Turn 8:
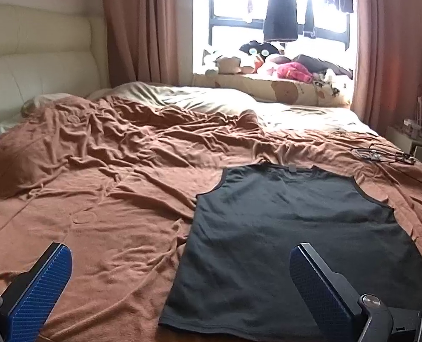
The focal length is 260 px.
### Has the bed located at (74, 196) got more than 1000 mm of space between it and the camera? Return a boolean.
False

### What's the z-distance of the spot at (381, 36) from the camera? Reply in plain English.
Relative to the camera, the spot at (381, 36) sits at a depth of 1386 mm.

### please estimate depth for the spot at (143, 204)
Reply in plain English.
Judging by eye, the spot at (143, 204) is 560 mm from the camera.

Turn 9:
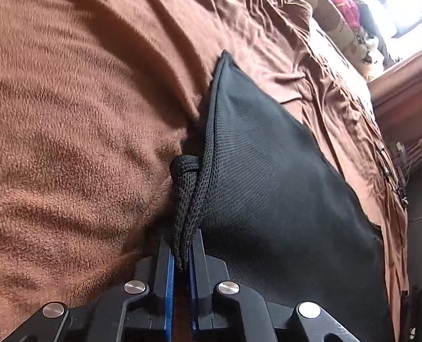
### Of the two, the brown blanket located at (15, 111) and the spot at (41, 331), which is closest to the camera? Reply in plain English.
Out of the brown blanket located at (15, 111) and the spot at (41, 331), closest to the camera is the spot at (41, 331).

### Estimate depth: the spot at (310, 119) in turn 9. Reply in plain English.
The camera's distance to the spot at (310, 119) in turn 9 comes out to 458 mm.

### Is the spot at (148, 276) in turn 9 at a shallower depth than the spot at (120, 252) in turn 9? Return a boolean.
True

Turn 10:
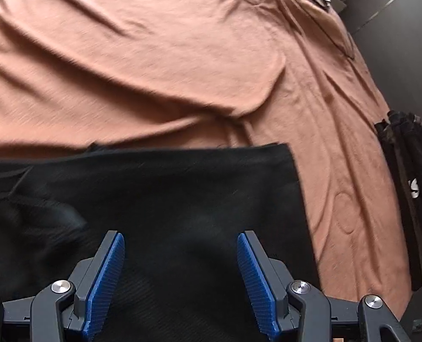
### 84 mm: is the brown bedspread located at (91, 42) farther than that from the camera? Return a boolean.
True

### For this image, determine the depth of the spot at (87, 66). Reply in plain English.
In this image, the depth of the spot at (87, 66) is roughly 181 mm.

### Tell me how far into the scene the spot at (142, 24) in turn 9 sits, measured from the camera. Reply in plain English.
The camera sees the spot at (142, 24) in turn 9 at a depth of 231 mm.

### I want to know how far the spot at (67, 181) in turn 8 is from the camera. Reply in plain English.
The spot at (67, 181) in turn 8 appears at a camera distance of 640 mm.

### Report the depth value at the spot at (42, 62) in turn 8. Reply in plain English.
The spot at (42, 62) in turn 8 sits 994 mm from the camera.

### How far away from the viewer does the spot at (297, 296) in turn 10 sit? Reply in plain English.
Judging by eye, the spot at (297, 296) in turn 10 is 75 mm from the camera.

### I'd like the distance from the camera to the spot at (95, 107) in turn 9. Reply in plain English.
The distance from the camera to the spot at (95, 107) in turn 9 is 152 mm.

